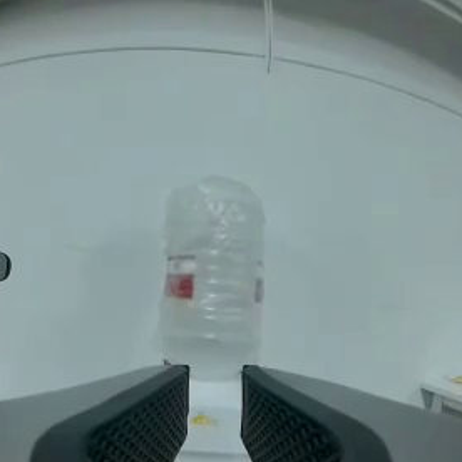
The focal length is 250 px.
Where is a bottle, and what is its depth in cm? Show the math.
Pixel: (213, 292)
Edge pixels: (210, 379), (214, 178)
Span in the image = √((214 − 210)² + (379 − 178)²) = 201 px
Real span ≈ 47.6 cm
Distance from the camera = focal length × real span ÷ span in the image = 250 × 47.6 ÷ 201 = 59.2 cm
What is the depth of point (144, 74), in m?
0.96
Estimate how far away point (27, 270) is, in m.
0.78
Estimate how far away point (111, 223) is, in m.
0.82
